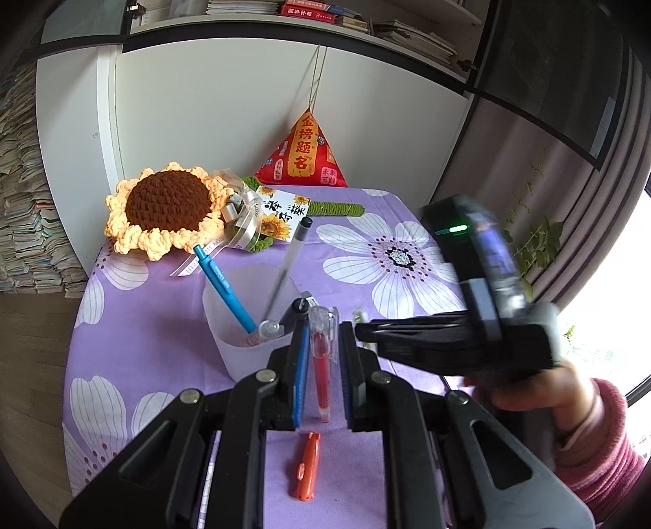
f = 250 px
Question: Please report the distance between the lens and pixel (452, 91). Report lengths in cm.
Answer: That's 58.7 cm.

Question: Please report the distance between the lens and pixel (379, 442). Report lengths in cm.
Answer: That's 19.1 cm.

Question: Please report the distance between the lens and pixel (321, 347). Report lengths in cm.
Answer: That's 11.4 cm.

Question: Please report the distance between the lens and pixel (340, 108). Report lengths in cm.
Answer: That's 57.2 cm.

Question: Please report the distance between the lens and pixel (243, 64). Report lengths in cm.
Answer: That's 41.1 cm.

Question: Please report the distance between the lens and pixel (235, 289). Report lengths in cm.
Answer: That's 18.7 cm.

